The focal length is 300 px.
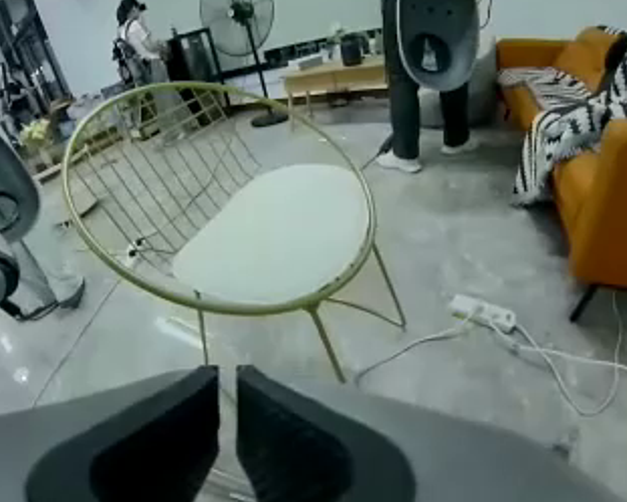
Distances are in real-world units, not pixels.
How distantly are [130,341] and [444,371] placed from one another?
3.229 feet

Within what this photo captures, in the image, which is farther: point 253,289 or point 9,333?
point 9,333

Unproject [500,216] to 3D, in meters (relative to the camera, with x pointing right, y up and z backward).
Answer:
(0.768, 0.123, -1.217)

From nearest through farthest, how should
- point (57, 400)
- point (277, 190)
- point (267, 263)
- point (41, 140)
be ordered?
point (267, 263), point (277, 190), point (57, 400), point (41, 140)

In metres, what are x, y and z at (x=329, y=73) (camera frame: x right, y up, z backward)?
(0.167, 1.242, -1.995)

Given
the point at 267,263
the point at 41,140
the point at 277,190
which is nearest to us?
the point at 267,263

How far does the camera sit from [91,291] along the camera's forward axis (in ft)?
3.806

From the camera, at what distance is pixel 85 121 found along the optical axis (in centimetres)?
39.1

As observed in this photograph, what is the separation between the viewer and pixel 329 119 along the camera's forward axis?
2500 mm

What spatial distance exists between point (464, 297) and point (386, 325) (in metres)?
0.250

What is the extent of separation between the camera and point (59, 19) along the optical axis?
3.159 metres

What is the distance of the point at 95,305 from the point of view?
108.5 cm

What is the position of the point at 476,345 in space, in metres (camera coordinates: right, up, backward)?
(0.451, -0.257, -0.826)

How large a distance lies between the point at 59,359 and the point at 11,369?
26.3cm

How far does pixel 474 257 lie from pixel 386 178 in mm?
664

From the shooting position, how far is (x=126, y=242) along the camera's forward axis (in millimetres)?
1448

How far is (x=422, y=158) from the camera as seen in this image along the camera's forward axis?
1.697 meters

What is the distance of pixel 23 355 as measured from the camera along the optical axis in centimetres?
86.2

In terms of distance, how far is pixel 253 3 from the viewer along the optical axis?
7.245ft

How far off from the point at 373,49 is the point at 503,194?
1883 millimetres

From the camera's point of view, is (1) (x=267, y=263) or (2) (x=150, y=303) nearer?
(1) (x=267, y=263)

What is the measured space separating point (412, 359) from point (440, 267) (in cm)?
37.2

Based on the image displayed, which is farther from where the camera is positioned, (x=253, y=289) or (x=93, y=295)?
(x=93, y=295)
